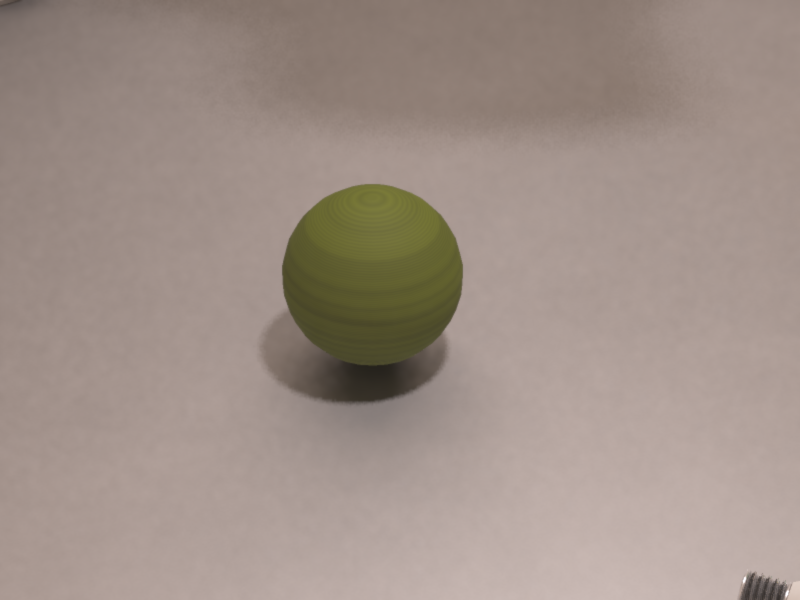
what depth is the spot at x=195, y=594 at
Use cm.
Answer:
43.1 cm.
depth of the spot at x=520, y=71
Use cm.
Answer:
67.7 cm.
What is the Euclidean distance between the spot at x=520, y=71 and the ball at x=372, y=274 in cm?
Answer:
22.8 cm.
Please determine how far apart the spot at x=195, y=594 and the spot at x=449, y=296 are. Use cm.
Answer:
12.2 cm.
